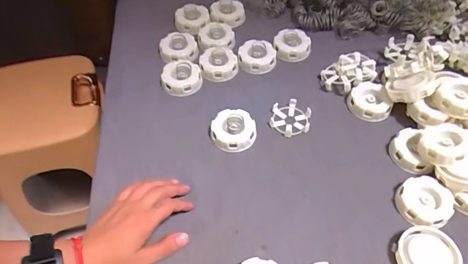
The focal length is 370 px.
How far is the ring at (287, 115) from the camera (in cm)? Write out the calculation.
Opposite edges: (270, 117), (310, 117)
True span: about 5.8 cm
Span in pixels = 310 - 270 = 40 px
Depth = focal length * true span / span in pixels = 370 * 5.8 / 40 = 53.6 cm
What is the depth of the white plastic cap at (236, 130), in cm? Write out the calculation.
Opposite edges: (209, 131), (256, 131)
True span: about 6.6 cm
Span in pixels = 256 - 209 = 47 px
Depth = focal length * true span / span in pixels = 370 * 6.6 / 47 = 52.0 cm
